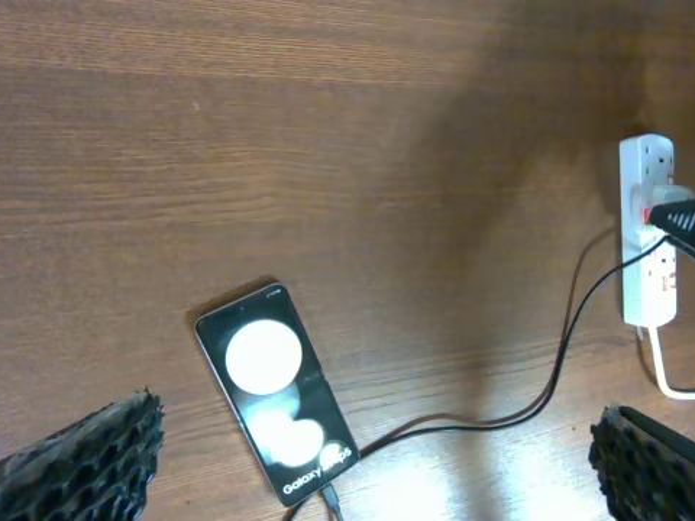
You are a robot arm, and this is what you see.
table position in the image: (380, 471)
